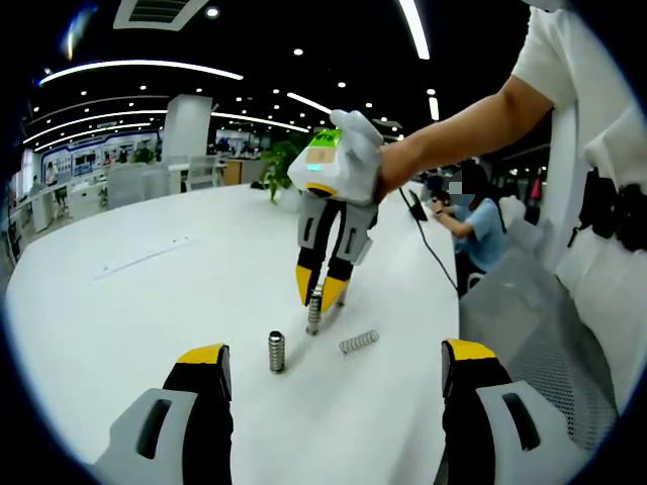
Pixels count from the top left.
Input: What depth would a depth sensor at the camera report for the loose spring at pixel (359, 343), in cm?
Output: The loose spring at pixel (359, 343) sits about 25.7 centimetres away.
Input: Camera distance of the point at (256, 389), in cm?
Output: Estimated at 17.3 centimetres.
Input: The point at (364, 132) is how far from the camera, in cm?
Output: Estimated at 15.0 centimetres.
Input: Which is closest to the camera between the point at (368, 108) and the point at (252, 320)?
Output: I'd say the point at (252, 320).
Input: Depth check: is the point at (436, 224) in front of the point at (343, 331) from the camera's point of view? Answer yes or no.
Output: No.
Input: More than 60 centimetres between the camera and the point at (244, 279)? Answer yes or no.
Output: No.
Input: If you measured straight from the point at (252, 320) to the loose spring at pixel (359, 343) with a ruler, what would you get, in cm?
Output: Just about 14.7 centimetres.
